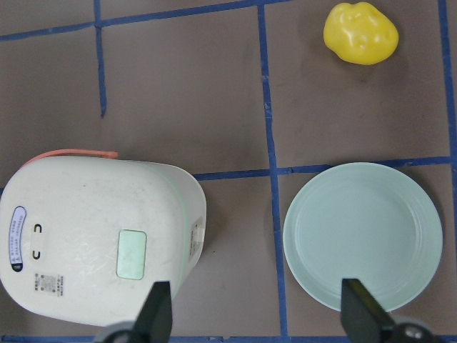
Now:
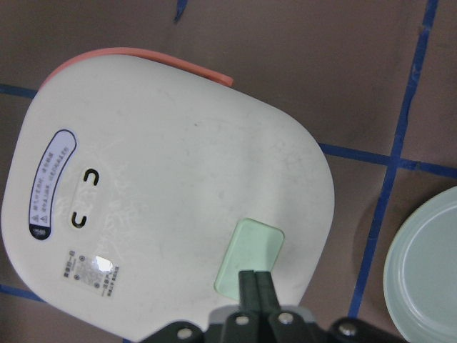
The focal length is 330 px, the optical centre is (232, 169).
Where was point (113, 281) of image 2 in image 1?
[61, 285]
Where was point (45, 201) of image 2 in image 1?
[16, 248]
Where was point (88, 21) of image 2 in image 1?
[46, 132]
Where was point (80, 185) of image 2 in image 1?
[33, 234]
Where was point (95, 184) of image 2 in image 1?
[40, 232]
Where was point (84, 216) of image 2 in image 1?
[39, 252]
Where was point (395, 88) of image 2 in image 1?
[257, 121]
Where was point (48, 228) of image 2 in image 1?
[21, 263]
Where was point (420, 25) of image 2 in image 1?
[260, 76]
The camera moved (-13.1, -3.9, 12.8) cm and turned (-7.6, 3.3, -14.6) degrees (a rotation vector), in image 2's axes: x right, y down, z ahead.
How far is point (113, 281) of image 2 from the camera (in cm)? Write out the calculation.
Match in image 1: (61, 285)
Lens distortion: small
Corrected for the turn = (61, 285) rotated by (7.6, -3.3, 14.6) degrees = (23, 193)
Parallax in x = 23 - 113 = -90 px
Pixels from centre = 23 - 232 = -209 px
Depth = (focal length × move right - pixels from centre × move ahead) / parallax = (330 × (-13.1) - (-209) × 12.8) / (-90) = (-4323 - (-2675.2)) / (-90) = -1647.8 / (-90) = 18.3 cm
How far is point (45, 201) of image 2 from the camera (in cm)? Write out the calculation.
Match in image 1: (16, 248)
Lens distortion: small
Corrected for the turn = (16, 248) rotated by (7.6, -3.3, 14.6) degrees = (-17, 145)
Parallax in x = -17 - 45 = -62 px
Pixels from centre = -17 - 232 = -249 px
Depth = (focal length × move right - pixels from centre × move ahead) / parallax = (330 × (-13.1) - (-249) × 12.8) / (-62) = (-4323 - (-3187.2)) / (-62) = -1135.8 / (-62) = 18.3 cm
